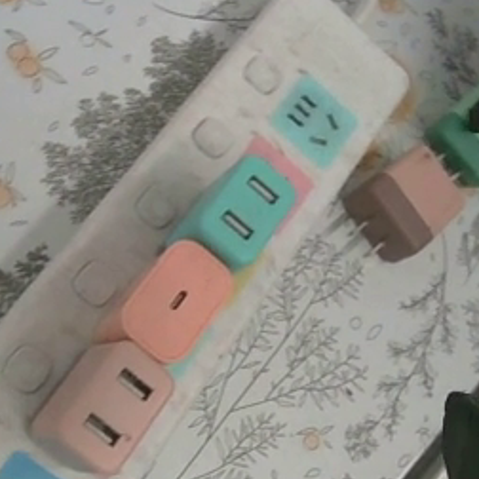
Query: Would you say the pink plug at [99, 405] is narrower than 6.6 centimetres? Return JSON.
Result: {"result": true}
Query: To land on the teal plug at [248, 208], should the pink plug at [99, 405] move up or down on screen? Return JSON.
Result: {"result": "up"}
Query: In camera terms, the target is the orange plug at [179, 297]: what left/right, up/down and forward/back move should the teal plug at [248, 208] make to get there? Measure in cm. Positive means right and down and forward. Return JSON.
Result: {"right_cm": -2.4, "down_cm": 3.2, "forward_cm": -0.9}
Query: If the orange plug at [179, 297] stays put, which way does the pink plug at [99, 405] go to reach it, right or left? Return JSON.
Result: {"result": "right"}
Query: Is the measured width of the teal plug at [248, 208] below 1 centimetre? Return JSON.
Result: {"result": false}
